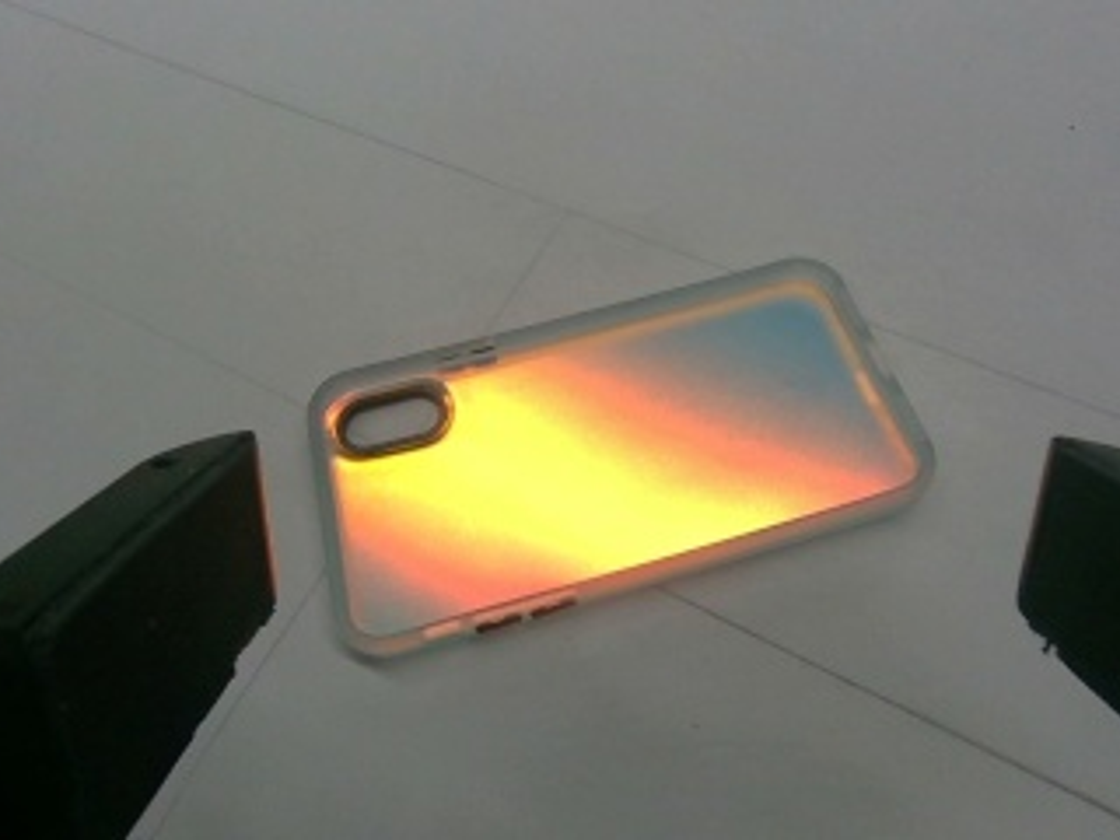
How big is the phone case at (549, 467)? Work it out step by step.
Real size ≈ 15.4 cm
Edge pixels: (326, 524), (893, 381)
Apparent size = √((893 - 326)² + (524 - 381)²) = 585 px
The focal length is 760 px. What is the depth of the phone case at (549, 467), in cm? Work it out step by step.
Depth = focal length × real size / apparent size = 760 × 15.4 / 585 = 20.0 cm
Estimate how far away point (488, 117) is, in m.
0.256
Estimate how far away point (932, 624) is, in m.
0.176
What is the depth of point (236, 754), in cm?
17.4
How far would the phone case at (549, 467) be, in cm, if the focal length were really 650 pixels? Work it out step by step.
Depth = focal length × real size / apparent size = 650 × 15.4 / 585 = 17.1 cm
